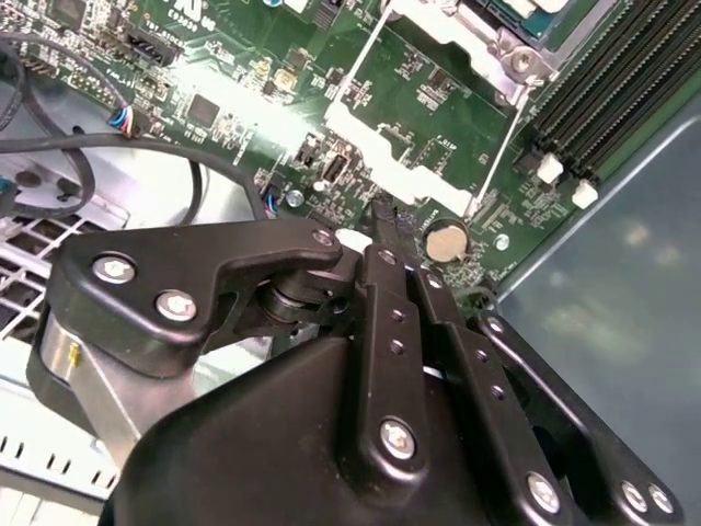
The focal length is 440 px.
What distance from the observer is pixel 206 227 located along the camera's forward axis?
0.310 ft

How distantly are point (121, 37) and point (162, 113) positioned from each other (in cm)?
3.0

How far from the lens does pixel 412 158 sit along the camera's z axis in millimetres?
189

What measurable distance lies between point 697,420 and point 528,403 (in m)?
0.23

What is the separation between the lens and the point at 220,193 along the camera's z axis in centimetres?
21.6

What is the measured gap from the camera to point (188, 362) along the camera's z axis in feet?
0.23

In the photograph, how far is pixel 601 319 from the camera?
0.19m

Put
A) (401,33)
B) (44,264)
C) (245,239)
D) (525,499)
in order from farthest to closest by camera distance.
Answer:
(44,264)
(401,33)
(245,239)
(525,499)

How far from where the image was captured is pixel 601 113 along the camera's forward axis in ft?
0.57

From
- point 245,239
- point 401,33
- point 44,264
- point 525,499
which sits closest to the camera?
point 525,499

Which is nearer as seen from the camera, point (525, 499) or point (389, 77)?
point (525, 499)

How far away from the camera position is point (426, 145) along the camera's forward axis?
0.19 metres

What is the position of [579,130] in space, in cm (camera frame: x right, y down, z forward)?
(9.5, -5.4, 17.8)

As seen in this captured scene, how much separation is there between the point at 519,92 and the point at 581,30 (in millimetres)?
29

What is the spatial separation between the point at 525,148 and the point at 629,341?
0.11 metres

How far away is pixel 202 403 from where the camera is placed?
2.48 inches

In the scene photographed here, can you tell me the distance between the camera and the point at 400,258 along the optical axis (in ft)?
0.42

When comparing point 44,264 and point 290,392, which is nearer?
point 290,392

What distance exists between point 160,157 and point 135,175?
0.02m

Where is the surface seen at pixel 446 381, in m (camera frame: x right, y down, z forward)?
(0.021, 0.026, 0.093)

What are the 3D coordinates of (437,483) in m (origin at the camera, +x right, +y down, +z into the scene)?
(0.014, 0.035, 0.067)

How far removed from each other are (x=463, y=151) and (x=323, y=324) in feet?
0.36
